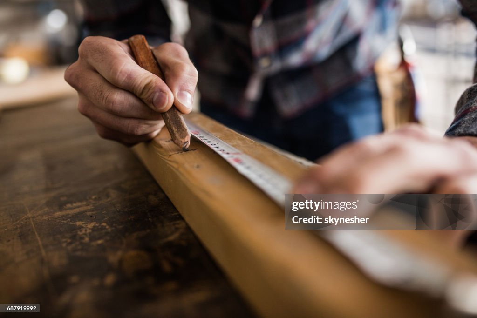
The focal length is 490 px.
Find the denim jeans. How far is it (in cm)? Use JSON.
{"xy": [312, 122], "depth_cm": 70.4}
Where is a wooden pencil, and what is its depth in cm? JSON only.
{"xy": [155, 69], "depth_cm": 44.2}
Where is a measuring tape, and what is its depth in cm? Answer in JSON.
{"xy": [246, 165], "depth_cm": 34.2}
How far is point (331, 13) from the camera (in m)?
0.639
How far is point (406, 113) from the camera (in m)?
0.757
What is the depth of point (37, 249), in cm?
33.1
